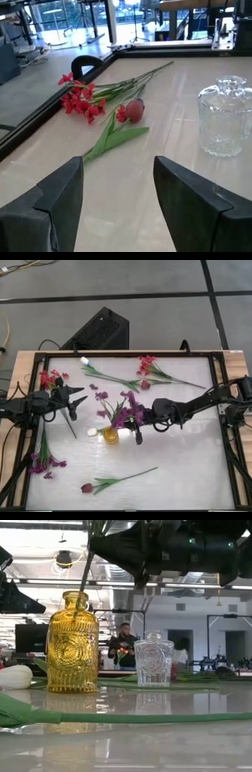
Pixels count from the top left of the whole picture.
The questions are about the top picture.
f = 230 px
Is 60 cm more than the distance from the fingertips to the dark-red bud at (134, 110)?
Yes

